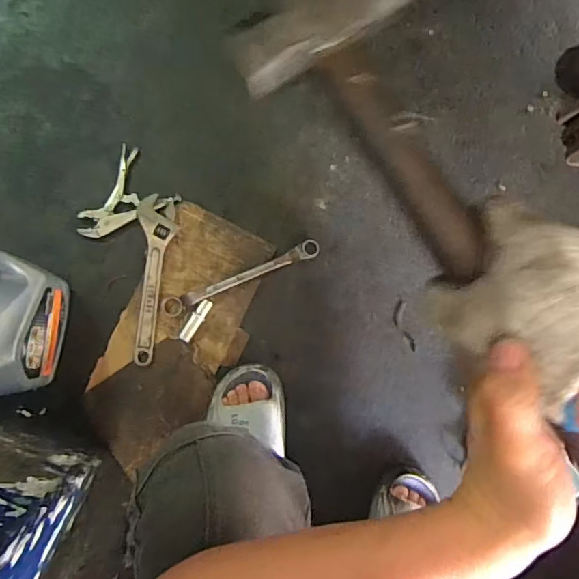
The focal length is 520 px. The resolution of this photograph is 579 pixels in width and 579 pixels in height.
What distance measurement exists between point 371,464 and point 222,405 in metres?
0.288

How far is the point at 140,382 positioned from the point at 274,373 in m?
0.228

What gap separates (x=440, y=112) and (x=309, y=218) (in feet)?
1.144

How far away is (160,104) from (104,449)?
614mm

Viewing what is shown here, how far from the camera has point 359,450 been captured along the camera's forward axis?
92.2cm

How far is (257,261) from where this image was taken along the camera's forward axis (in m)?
0.939

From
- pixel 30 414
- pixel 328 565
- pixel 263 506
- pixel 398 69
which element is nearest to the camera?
pixel 328 565

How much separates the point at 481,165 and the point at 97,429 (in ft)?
2.822

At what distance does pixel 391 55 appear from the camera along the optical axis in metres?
1.011

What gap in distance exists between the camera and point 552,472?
0.254 m

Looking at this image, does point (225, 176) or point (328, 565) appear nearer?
point (328, 565)

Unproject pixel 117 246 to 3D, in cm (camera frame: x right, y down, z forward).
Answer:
(-30.3, -7.5, 91.3)

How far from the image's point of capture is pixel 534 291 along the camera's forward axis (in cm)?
26.1

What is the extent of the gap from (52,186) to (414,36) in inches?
29.23

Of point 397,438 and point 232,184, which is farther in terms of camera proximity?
point 232,184

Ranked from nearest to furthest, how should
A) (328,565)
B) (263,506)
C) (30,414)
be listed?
(328,565) → (263,506) → (30,414)

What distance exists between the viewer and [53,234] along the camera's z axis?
0.897 m

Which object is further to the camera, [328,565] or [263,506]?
[263,506]

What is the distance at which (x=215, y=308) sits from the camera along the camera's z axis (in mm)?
916

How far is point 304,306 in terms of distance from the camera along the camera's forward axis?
0.947 metres

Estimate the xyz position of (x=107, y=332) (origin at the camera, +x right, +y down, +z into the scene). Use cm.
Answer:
(-31.7, 7.4, 90.1)

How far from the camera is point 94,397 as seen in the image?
0.861 m

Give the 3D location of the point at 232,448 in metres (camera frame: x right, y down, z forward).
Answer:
(-0.045, 0.125, 0.408)
